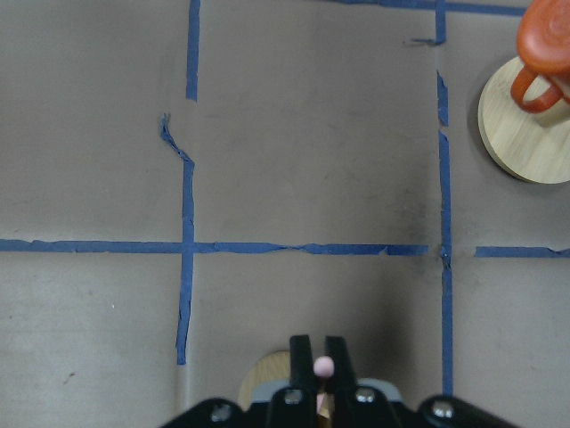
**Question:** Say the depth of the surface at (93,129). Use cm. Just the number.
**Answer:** 36.6

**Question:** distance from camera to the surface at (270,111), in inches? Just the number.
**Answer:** 14.9

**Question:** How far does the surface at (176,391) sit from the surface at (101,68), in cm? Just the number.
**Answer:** 29.4

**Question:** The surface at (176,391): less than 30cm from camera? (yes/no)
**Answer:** no

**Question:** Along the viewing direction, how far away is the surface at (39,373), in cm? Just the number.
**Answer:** 34.6

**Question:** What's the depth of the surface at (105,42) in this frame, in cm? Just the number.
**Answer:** 37.3

